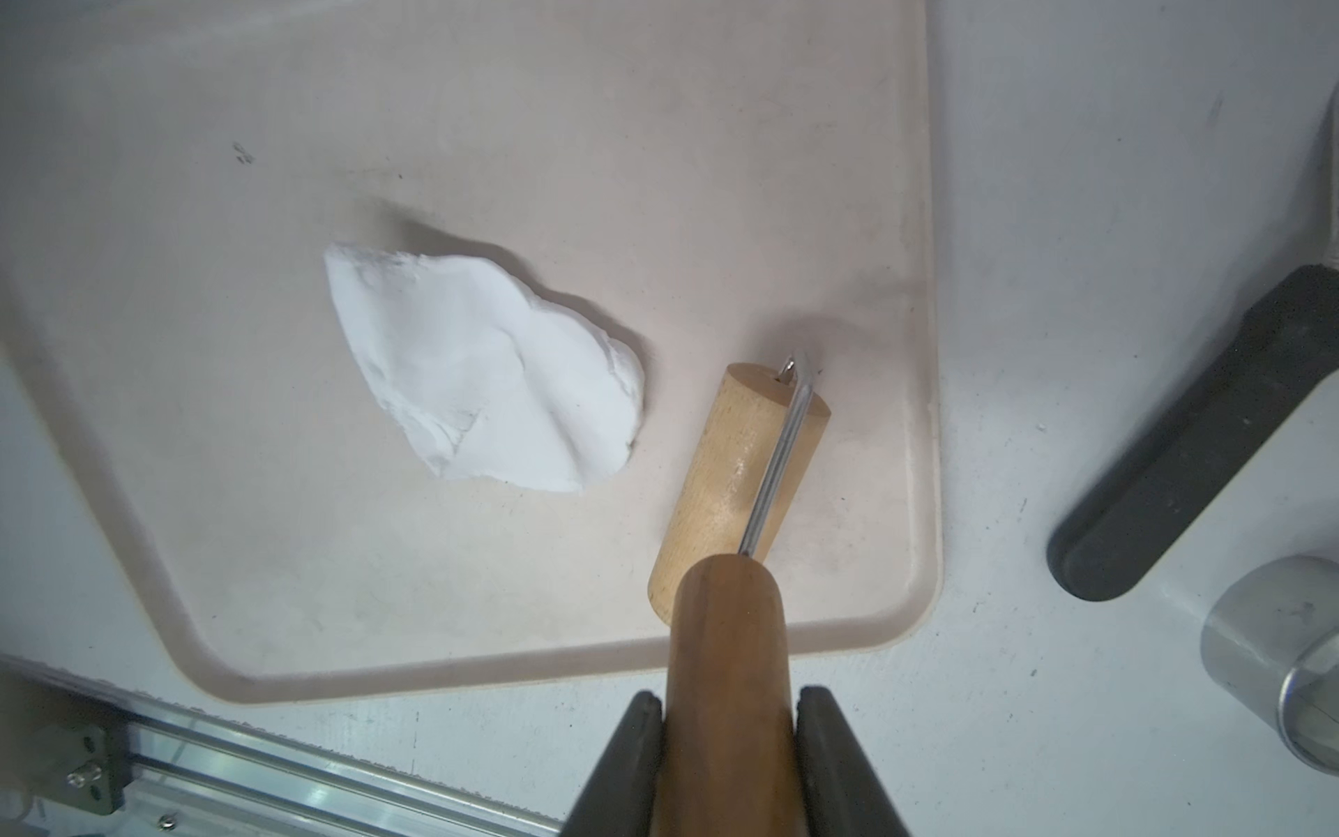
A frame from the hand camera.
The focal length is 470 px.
gripper aperture needed for the dough (centimeters)? Reply in plain English.
To fit around the dough, the fingers should spread 10.7cm.
What depth does the camera see the wooden roller at (centimeters)? Reply in plain English.
From the viewpoint of this photo, the wooden roller is 15.4cm away.
Estimate the distance that separates the wooden roller at x=724, y=471 and the dough at x=485, y=377. (Unit: centimeters) Reply in plain English.
Going straight from the wooden roller to the dough covers 10.1cm.
